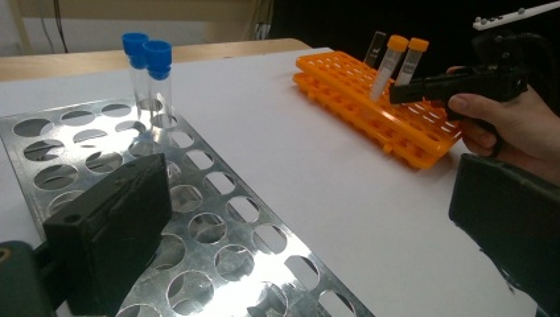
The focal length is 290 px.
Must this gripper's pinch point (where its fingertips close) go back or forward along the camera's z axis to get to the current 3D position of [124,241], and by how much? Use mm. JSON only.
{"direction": "back", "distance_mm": 45}

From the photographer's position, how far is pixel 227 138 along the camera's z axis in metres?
0.33

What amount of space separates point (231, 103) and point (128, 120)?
19.8 centimetres

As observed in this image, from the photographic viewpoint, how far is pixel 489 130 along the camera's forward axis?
0.33 metres

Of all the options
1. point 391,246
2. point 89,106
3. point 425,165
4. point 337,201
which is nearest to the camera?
point 89,106

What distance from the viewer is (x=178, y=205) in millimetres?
154

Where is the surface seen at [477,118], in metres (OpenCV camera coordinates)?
(0.220, -0.045, 0.317)

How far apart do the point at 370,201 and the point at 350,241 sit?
6.4 centimetres

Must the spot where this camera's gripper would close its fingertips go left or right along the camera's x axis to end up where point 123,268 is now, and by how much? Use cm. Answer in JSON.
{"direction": "left", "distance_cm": 4.7}

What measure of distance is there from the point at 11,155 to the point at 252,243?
0.14 metres

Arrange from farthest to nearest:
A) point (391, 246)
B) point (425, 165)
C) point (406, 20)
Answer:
point (406, 20) > point (425, 165) > point (391, 246)

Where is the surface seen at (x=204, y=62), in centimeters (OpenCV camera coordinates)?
(-12.0, -15.2, 45.3)

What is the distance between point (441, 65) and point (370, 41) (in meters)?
0.32

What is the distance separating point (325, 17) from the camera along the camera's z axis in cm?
133.9

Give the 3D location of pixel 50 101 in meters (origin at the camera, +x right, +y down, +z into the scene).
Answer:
(-0.240, -0.061, 0.298)

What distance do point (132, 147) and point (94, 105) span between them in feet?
0.17

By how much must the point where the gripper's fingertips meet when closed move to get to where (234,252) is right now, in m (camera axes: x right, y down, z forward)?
(-0.032, 0.045, 0.030)

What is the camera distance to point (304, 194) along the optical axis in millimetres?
289

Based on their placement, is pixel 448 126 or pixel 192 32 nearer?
pixel 448 126

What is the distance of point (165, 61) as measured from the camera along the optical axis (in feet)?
0.55

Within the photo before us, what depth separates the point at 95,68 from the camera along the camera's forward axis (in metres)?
0.40

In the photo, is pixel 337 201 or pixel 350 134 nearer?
pixel 337 201

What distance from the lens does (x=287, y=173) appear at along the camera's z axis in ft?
1.00

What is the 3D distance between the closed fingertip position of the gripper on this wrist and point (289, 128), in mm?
263

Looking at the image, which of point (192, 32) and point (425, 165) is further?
point (192, 32)

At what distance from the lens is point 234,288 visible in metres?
0.13

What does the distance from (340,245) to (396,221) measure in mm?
78
